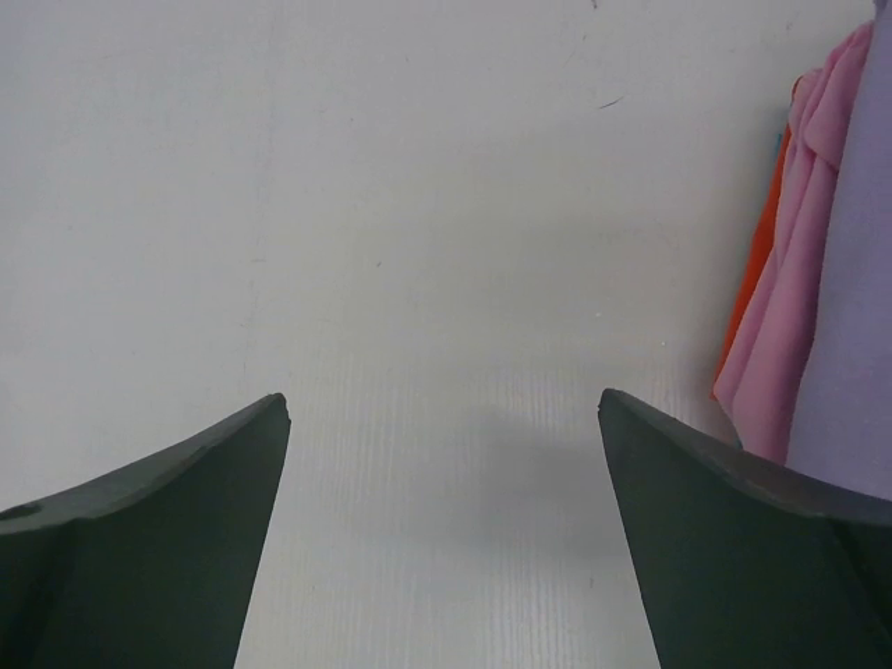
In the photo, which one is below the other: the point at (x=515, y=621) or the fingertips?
the point at (x=515, y=621)
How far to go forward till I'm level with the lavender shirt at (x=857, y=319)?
3.3 centimetres
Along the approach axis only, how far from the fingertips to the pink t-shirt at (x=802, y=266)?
6.6 centimetres
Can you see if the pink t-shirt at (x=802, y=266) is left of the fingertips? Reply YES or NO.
NO
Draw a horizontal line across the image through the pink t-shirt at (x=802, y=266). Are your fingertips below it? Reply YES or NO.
YES
